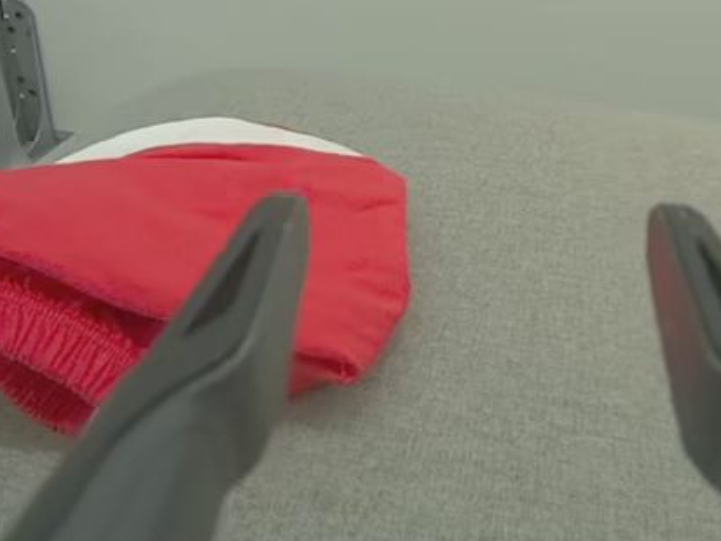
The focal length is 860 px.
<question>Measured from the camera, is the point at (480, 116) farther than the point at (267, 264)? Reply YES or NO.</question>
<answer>YES</answer>
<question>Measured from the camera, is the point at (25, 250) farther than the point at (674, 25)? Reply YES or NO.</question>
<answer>NO</answer>
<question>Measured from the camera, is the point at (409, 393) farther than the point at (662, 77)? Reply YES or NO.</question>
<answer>NO</answer>
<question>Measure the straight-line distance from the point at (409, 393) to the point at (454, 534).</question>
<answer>approx 56 millimeters</answer>
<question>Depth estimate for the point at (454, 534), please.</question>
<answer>The camera is 257 millimeters from the point at (454, 534).</answer>
